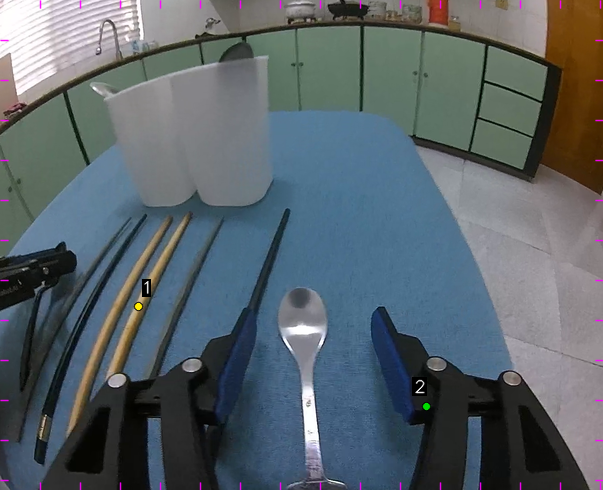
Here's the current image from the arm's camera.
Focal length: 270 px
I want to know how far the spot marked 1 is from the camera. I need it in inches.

Approx. 5.9 inches

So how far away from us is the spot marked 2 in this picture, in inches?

Approx. 2.4 inches

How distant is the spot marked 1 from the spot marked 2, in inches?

Approx. 6.6 inches

